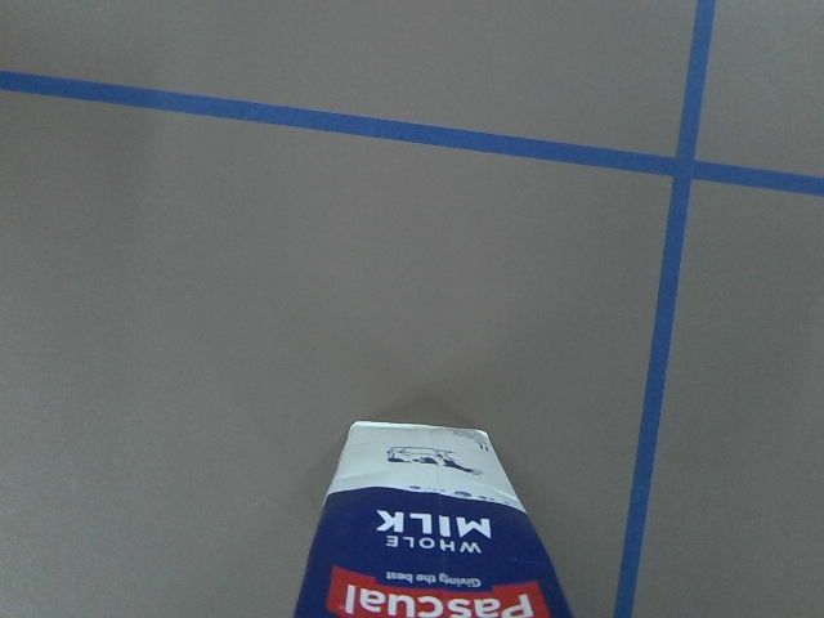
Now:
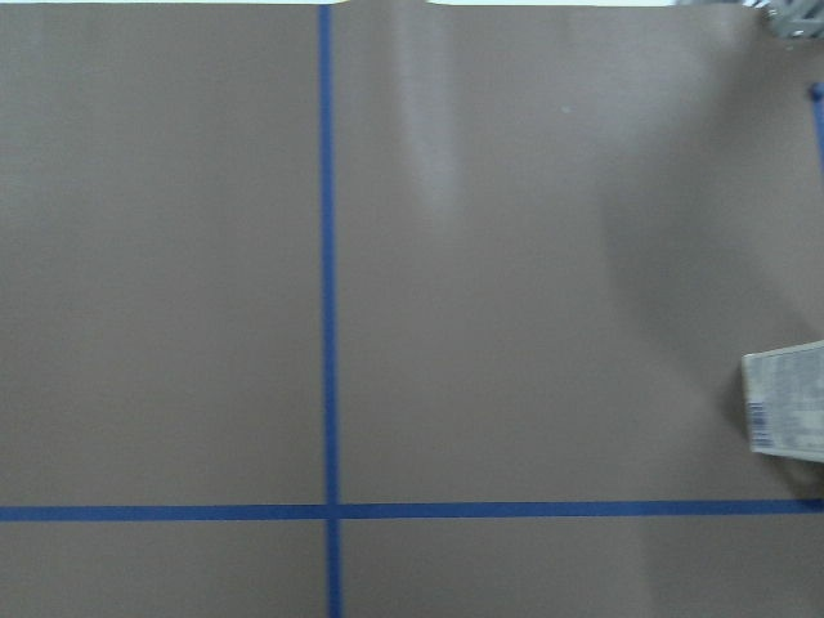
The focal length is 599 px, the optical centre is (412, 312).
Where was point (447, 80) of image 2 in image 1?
out of view
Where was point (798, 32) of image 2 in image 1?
out of view
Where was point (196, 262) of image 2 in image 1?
out of view
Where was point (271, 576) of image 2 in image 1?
[454, 223]
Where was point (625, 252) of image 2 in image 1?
out of view
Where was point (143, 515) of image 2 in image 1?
[292, 119]
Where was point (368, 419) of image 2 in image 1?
[612, 43]
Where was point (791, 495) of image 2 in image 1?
out of view
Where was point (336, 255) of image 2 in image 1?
out of view
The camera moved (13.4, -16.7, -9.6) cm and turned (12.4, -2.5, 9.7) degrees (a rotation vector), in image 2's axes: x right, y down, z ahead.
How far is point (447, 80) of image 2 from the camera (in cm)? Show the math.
In image 1: out of view, so can't triangulate
Depth: about 48.3 cm
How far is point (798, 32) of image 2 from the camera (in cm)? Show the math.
In image 1: out of view, so can't triangulate
Depth: about 47.8 cm
